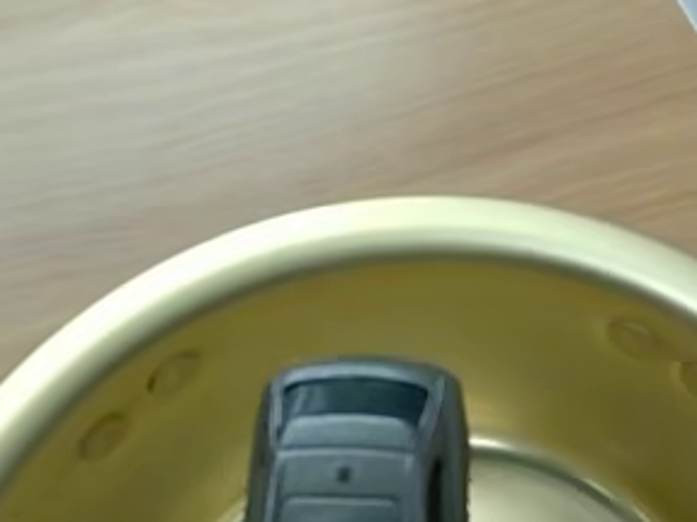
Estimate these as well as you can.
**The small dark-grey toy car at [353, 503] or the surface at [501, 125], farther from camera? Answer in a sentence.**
In this photo, of the small dark-grey toy car at [353, 503] and the surface at [501, 125], the more distant one is the surface at [501, 125].

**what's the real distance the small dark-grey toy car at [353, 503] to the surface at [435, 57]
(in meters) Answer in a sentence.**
A string stretched from the small dark-grey toy car at [353, 503] to the surface at [435, 57] would measure 0.188 meters.

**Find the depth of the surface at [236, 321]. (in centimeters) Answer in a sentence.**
The surface at [236, 321] lies at roughly 16.2 centimeters from the camera.

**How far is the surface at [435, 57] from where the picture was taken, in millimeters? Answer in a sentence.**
From where the picture was taken, the surface at [435, 57] is about 269 millimeters away.

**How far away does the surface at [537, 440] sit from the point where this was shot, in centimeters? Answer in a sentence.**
From where the picture was taken, the surface at [537, 440] is about 19.3 centimeters away.

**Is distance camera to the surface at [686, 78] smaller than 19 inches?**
Yes.

